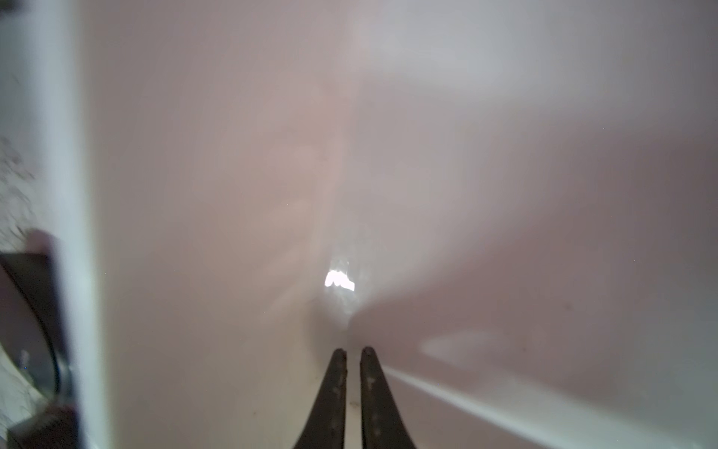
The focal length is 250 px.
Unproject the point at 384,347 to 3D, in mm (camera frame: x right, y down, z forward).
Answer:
(12, 45, 95)

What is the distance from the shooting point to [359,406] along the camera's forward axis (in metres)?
0.101

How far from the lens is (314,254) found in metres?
0.099

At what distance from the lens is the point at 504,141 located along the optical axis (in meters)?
0.066

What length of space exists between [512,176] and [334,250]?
6.1cm

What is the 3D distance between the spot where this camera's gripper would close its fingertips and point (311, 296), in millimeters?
29

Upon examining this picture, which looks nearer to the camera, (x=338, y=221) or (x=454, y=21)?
(x=454, y=21)

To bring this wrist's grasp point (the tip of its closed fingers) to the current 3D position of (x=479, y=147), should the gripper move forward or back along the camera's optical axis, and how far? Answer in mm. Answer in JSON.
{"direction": "back", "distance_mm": 27}

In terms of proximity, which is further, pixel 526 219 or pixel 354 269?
pixel 354 269

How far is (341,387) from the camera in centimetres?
7.5

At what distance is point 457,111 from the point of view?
6.6cm

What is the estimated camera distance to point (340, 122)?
0.077 m

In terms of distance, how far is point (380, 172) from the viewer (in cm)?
8.0

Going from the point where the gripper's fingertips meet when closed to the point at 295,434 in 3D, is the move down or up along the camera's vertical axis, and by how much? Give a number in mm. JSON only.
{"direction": "down", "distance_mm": 44}

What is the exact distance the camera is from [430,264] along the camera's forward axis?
8.4 cm

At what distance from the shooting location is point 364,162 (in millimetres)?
80

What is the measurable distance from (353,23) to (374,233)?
2.26 inches

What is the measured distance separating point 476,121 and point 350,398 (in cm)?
10.3

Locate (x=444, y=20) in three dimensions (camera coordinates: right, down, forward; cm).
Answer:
(2.3, -4.7, 6.3)

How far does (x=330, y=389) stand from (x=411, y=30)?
0.309 feet

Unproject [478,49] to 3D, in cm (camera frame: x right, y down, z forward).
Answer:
(3.1, -3.9, 6.1)

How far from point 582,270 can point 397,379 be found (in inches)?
2.71

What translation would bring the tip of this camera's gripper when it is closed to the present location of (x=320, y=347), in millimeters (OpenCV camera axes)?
(-14, -1, 11)

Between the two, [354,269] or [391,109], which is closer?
[391,109]

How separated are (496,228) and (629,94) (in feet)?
0.127
